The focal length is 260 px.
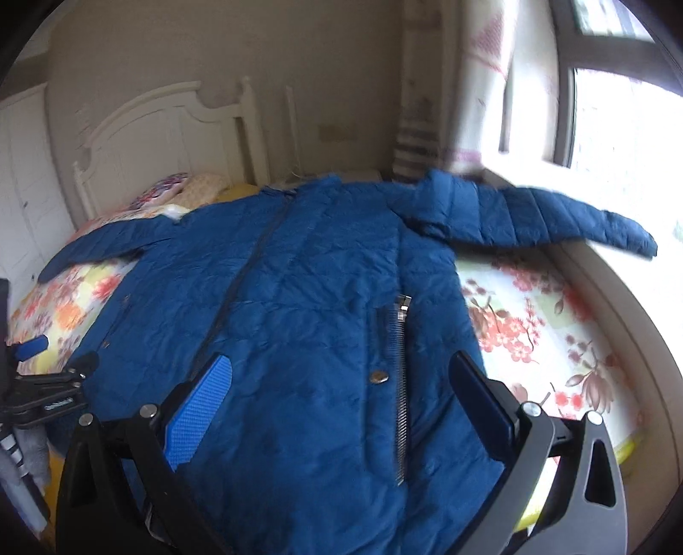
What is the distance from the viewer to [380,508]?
129mm

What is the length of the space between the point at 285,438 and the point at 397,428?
0.086m

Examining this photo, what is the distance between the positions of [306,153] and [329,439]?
1323 millimetres

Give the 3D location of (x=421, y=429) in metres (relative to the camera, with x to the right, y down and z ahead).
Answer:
(0.062, 0.114, 0.176)

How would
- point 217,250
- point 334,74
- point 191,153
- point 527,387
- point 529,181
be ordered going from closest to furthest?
point 527,387
point 217,250
point 529,181
point 334,74
point 191,153

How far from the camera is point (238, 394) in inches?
8.09

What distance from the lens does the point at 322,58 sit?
0.926 m

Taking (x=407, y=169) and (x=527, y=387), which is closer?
(x=527, y=387)

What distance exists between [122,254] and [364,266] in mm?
469

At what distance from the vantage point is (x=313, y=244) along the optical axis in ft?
1.225

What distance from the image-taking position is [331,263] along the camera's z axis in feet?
1.127

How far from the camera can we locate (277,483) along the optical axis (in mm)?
144

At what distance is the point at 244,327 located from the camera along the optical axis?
0.265 metres

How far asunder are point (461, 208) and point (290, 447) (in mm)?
377

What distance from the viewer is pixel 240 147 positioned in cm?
117.8

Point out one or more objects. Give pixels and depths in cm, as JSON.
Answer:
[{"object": "white headboard", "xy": [170, 127], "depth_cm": 106.3}]

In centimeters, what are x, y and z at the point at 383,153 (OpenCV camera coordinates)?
(21.3, -65.5, 122.8)
